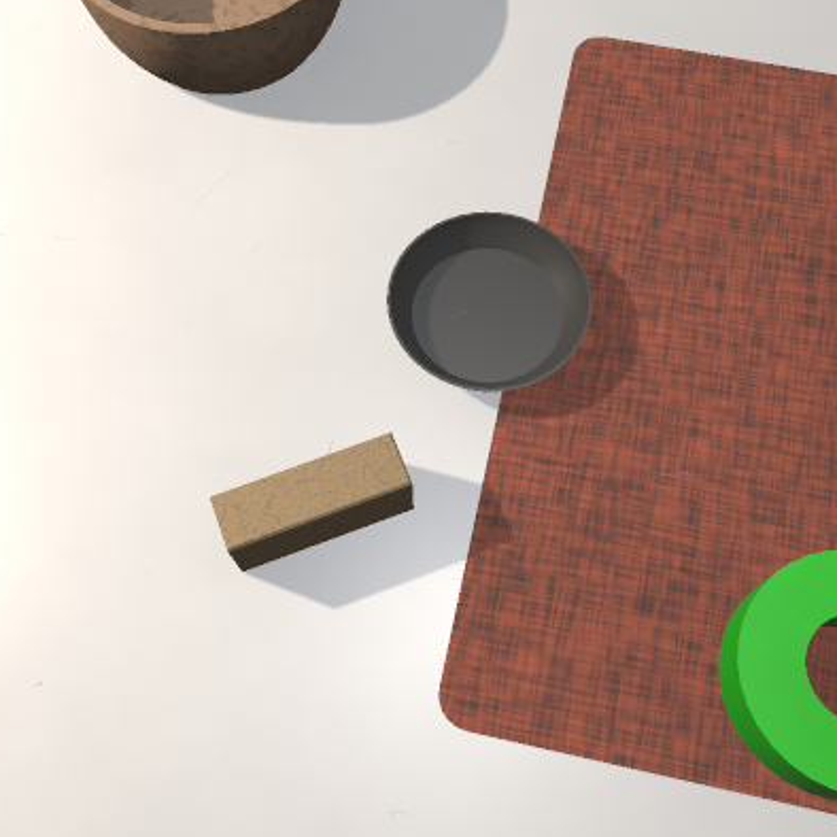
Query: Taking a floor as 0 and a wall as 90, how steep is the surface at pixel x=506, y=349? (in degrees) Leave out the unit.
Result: 0
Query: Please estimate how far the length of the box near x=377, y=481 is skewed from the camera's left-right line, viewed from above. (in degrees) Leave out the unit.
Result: 21
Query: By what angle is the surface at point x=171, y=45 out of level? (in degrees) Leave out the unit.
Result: 87
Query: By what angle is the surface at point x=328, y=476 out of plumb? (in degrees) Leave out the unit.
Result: 90
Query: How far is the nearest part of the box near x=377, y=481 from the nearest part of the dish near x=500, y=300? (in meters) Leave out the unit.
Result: 0.027
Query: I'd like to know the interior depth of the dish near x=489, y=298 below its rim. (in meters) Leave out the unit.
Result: 0.010
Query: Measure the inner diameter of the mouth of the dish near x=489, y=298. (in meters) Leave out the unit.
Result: 0.066
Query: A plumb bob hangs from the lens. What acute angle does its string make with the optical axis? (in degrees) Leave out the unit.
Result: 24
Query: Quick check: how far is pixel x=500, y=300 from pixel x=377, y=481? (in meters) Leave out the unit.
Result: 0.087
